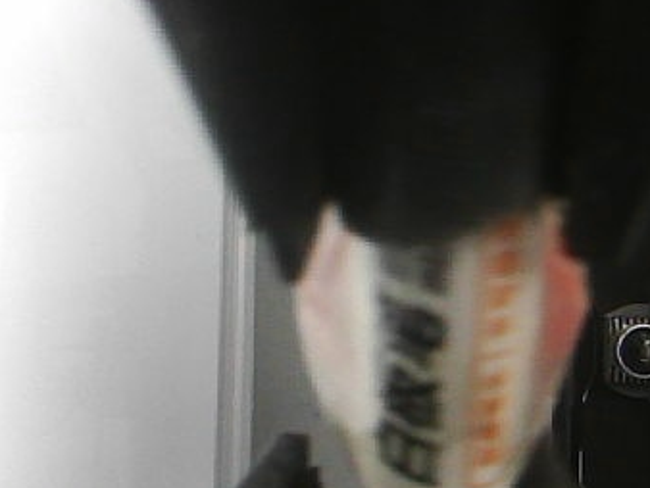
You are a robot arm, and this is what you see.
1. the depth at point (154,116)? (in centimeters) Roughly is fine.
36 cm
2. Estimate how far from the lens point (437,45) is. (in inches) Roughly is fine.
2 in
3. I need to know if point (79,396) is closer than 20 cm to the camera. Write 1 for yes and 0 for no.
0
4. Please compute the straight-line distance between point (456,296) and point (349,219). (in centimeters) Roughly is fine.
1 cm
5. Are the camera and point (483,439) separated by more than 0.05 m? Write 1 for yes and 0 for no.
1
